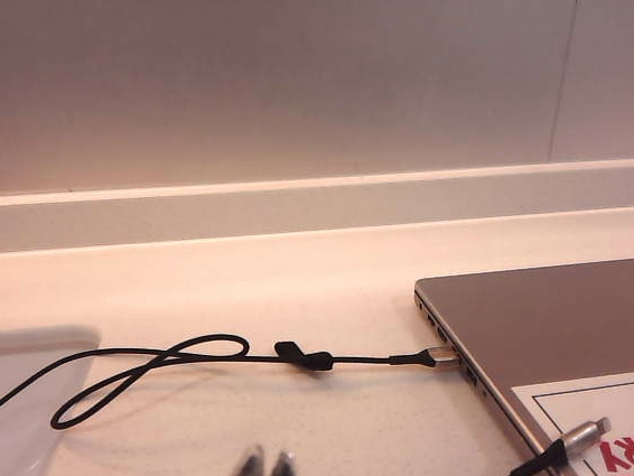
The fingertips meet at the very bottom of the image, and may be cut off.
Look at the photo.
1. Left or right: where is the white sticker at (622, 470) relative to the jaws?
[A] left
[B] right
[B] right
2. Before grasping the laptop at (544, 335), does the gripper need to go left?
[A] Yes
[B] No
[B] No
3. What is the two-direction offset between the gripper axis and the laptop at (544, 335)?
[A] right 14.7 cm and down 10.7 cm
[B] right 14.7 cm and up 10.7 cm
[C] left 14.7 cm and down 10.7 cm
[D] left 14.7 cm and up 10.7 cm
[A] right 14.7 cm and down 10.7 cm
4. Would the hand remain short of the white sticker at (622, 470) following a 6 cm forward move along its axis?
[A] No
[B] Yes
[B] Yes
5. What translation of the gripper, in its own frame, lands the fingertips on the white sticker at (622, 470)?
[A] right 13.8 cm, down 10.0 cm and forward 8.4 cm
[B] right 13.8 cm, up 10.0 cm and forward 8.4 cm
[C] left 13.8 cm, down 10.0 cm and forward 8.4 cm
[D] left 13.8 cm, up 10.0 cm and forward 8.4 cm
[A] right 13.8 cm, down 10.0 cm and forward 8.4 cm
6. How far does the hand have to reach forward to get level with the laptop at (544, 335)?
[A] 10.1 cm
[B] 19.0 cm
[B] 19.0 cm
